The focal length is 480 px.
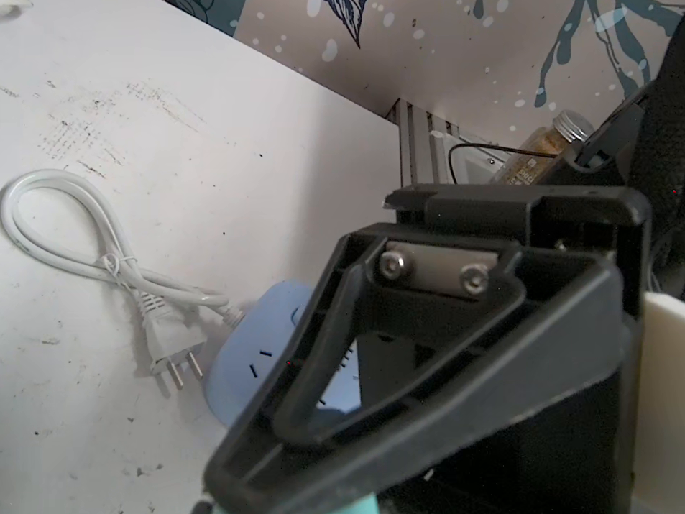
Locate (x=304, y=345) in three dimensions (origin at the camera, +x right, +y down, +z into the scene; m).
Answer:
(-0.008, 0.017, 0.102)

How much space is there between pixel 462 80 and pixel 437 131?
0.203 ft

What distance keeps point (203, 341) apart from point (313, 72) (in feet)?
1.380

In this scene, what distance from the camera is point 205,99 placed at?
1.412 ft

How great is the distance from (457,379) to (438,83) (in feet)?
1.889

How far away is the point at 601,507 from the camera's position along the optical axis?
0.115m

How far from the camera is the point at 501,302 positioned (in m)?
0.099

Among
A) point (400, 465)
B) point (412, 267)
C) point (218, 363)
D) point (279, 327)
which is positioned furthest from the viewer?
point (279, 327)

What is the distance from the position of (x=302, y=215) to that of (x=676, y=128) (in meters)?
0.284

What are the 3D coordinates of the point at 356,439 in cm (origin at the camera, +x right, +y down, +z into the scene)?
(0.2, 2.7, 7.7)

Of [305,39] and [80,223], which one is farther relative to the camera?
[305,39]

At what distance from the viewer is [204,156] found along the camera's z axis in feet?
1.271

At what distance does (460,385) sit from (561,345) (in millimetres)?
22

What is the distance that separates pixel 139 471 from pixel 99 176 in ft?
0.622

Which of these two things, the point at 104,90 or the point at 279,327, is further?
the point at 104,90

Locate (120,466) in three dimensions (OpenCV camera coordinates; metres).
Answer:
(-0.111, 0.097, 0.232)

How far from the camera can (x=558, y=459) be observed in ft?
0.391

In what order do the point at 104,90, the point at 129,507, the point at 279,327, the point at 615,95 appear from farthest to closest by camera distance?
the point at 615,95, the point at 104,90, the point at 279,327, the point at 129,507

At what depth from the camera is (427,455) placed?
79mm

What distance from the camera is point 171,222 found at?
33.3cm

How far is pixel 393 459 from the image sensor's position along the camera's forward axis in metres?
0.076

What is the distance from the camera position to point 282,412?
0.083 meters

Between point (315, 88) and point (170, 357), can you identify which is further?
point (315, 88)
